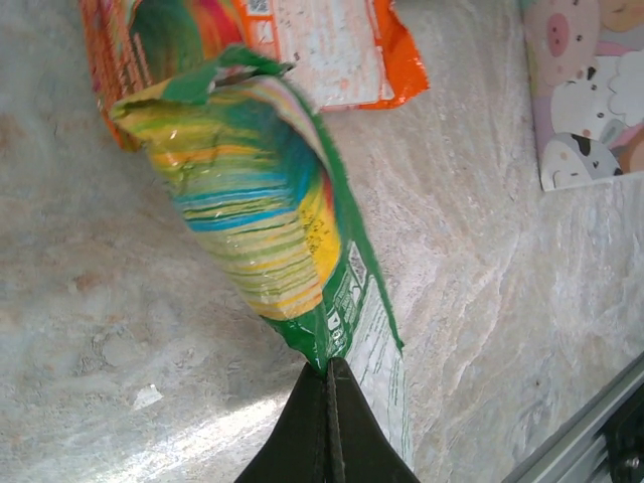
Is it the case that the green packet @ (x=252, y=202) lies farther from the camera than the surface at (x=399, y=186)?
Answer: No
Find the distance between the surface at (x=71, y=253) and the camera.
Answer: About 0.156 m
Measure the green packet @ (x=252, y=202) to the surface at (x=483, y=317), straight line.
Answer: About 0.241 m
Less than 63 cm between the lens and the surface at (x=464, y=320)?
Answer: Yes
